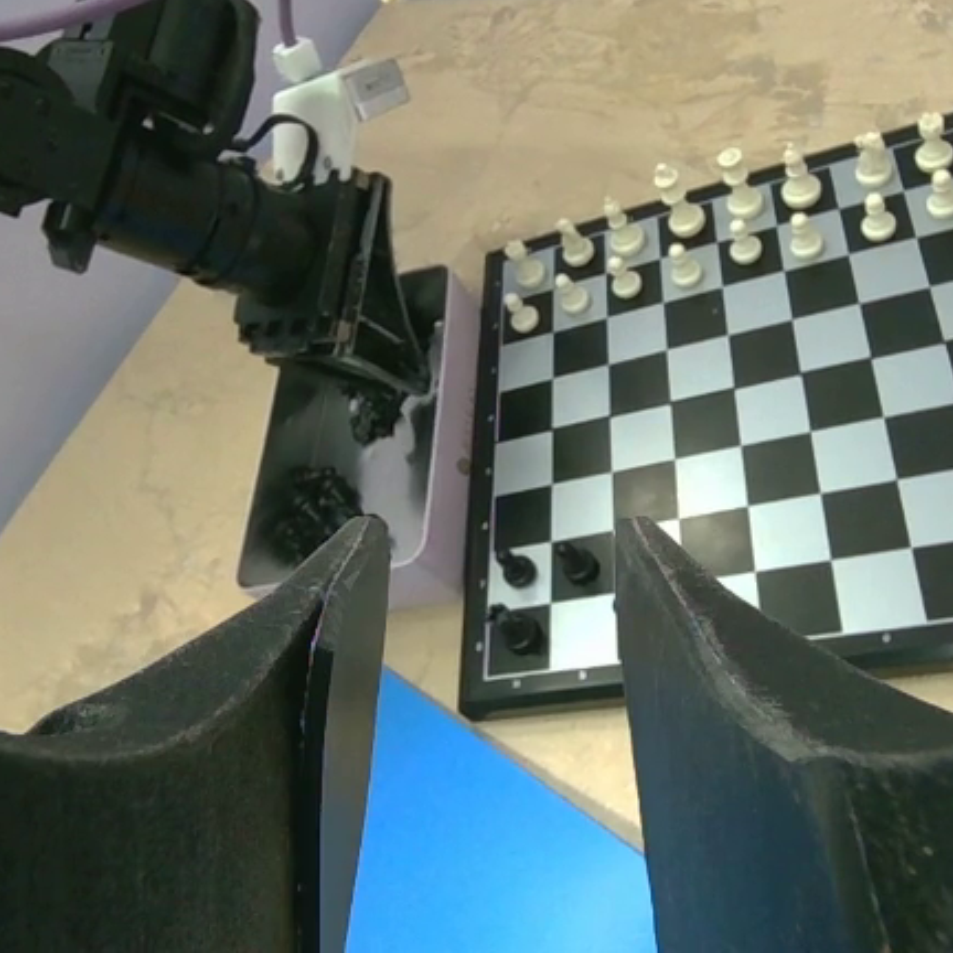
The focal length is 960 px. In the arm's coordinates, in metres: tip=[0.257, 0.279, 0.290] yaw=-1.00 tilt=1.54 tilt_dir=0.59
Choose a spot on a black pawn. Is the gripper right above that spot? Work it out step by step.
Black pawn: pixel (579, 565)
Where the gripper would land: (833, 883)
Gap right in the image ≈ -0.082 m
Gap up in the image ≈ 0.138 m
Image right, in the arm's axes = (cos(yaw), sin(yaw)) = (cos(-1.00), sin(-1.00)) = (0.540, -0.841)
Image up, in the arm's axes = (-sin(yaw), cos(yaw)) = (0.841, 0.540)
Move = gap right · image right + gap up · image up = -0.082 · (0.540, -0.841) + 0.138 · (0.841, 0.540) = (0.072, 0.143) m
Goal = tip + move = (0.257, 0.279) + (0.072, 0.143) = (0.329, 0.422) m
Length of the move = √(0.072² + 0.143²) = 0.160 m
Lined up (within 0.02 m)? 0.160 ≥ 0.02, so no
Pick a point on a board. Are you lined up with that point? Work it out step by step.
Board: pixel (826, 411)
Where the gripper would land: (833, 883)
Gap right in the image ≈ 0.038 m
Gap up in the image ≈ 0.191 m
Image right, in the arm's axes = (cos(yaw), sin(yaw)) = (cos(-1.00), sin(-1.00)) = (0.540, -0.841)
Image up, in the arm's axes = (-sin(yaw), cos(yaw)) = (0.841, 0.540)
Move = gap right · image right + gap up · image up = 0.038 · (0.540, -0.841) + 0.191 · (0.841, 0.540) = (0.181, 0.071) m
Goal = tip + move = (0.257, 0.279) + (0.181, 0.071) = (0.438, 0.350) m
Length of the move = √(0.181² + 0.071²) = 0.194 m
Lined up (within 0.02 m)? 0.194 ≥ 0.02, so no
